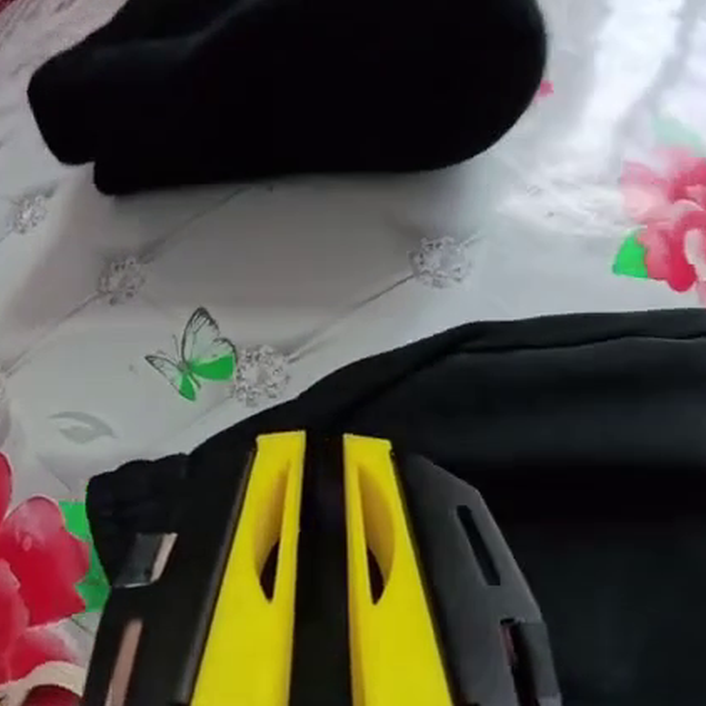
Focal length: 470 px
Could you estimate how far point (648, 153) is from the camera in inches? Return JSON.
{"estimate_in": 10.8}
Report the depth value at point (357, 286). Measure in inches. Return JSON.
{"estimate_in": 9.8}
I want to know how far point (308, 298) is from point (39, 562). Measure in inches. Return JSON.
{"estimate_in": 8.3}
Say how far point (54, 529) is from point (648, 153). Measure in inches. Return JSON.
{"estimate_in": 17.2}
I'd like the distance from the camera to point (502, 281). Measure in inches. Return JSON.
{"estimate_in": 9.7}
how far apart point (357, 286) and point (228, 285)
Measure in inches. Return JSON.
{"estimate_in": 2.8}
depth from camera for point (54, 529)
Measure in inches. Return JSON.
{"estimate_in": 8.5}
How far from the camera would you say point (39, 562) is in inches? Return JSON.
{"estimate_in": 8.2}
